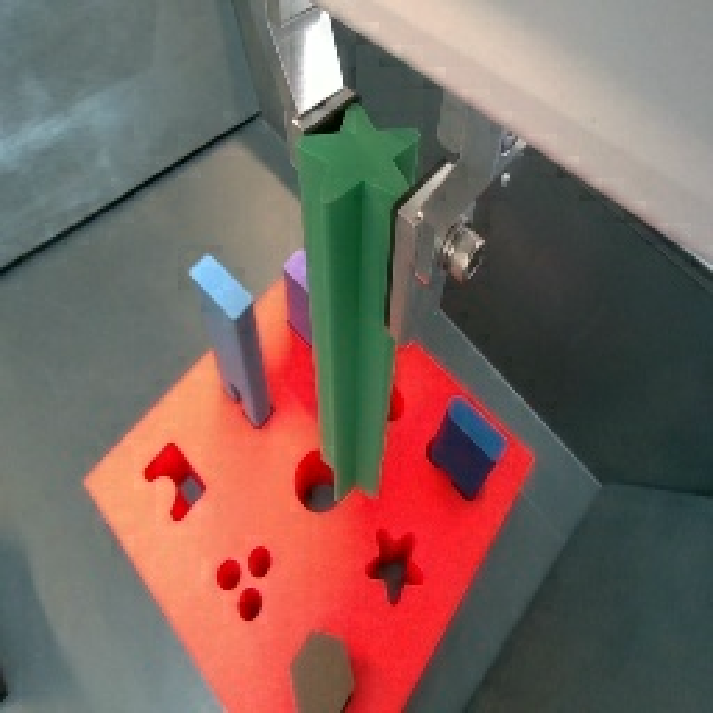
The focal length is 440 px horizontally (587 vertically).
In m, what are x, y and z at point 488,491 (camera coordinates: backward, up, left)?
(-0.309, -0.073, -0.100)

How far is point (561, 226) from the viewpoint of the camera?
12.55 inches

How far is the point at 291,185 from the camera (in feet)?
1.654

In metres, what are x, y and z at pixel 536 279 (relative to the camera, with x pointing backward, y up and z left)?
(-0.349, 0.046, -0.151)

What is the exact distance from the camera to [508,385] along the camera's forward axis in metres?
0.405

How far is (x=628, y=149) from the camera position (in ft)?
0.206

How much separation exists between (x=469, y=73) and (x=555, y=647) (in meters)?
0.303

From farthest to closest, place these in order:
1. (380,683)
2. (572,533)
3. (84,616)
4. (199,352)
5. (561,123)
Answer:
(199,352) → (572,533) → (84,616) → (380,683) → (561,123)

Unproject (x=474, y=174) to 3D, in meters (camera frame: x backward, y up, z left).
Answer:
(-0.104, 0.033, -0.030)

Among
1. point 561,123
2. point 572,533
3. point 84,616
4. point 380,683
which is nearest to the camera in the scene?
point 561,123

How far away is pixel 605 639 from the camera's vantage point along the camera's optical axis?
27.4cm

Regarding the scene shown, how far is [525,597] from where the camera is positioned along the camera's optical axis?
328 mm

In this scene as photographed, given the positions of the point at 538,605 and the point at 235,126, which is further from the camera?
the point at 235,126

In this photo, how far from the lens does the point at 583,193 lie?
30.0 centimetres

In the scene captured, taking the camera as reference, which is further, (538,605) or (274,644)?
(538,605)

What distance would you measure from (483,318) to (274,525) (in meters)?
0.233

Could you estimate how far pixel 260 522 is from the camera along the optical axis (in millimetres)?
294

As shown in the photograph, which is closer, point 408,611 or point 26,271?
point 408,611

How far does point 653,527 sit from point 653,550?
16mm

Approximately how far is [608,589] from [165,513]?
30.5 cm

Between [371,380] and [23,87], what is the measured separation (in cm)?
47.6

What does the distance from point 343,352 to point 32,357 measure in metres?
0.379

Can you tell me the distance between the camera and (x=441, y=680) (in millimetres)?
303
